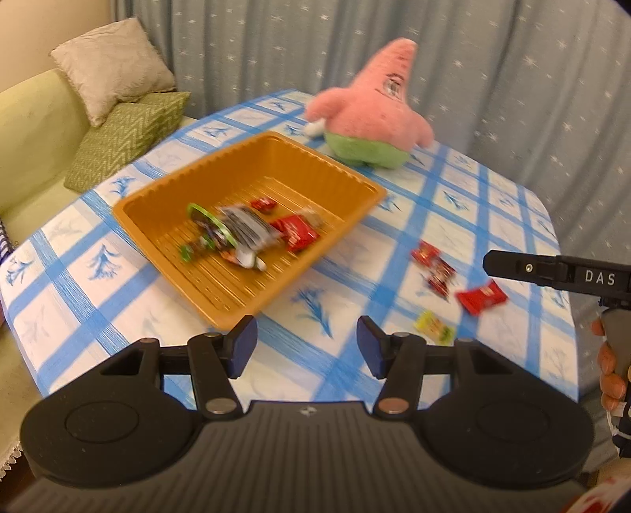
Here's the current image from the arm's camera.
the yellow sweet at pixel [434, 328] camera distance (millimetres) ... 296
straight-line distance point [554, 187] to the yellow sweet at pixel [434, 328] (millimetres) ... 673
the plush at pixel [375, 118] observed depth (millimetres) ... 421
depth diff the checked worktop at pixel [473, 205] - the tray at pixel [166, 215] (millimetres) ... 162
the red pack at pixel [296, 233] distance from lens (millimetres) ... 339
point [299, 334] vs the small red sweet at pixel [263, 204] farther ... small red sweet at pixel [263, 204]
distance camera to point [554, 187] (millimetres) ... 590
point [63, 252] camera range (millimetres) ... 295
